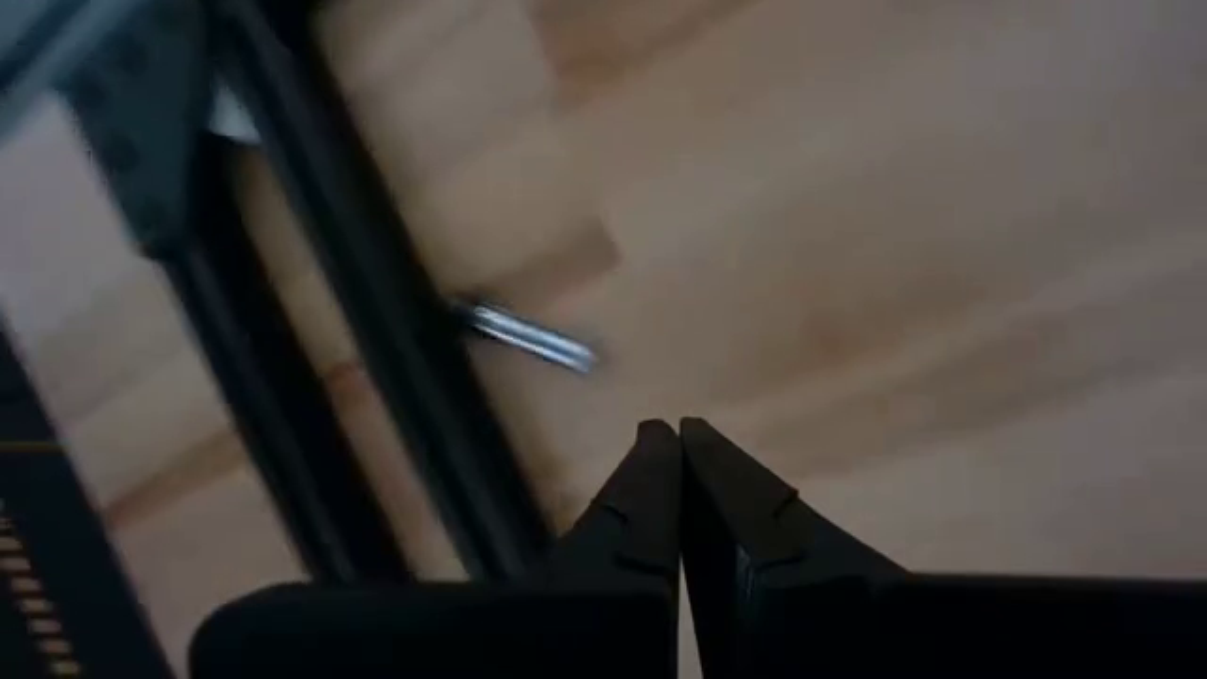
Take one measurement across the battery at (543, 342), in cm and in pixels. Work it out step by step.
Physical size ≈ 4.4 cm
Edge pixels: (454, 305), (594, 363)
Size in pixels = √((594 - 454)² + (363 - 305)²) = 152 px
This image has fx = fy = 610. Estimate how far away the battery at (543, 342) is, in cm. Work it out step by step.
Depth = focal length × physical size / size in pixels = 610 × 4.4 / 152 = 17.7 cm
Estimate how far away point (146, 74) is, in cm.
17.3
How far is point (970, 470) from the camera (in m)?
0.14
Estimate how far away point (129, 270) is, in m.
0.22
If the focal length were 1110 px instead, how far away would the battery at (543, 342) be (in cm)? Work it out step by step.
Depth = focal length × physical size / size in pixels = 1110 × 4.4 / 152 = 32.1 cm
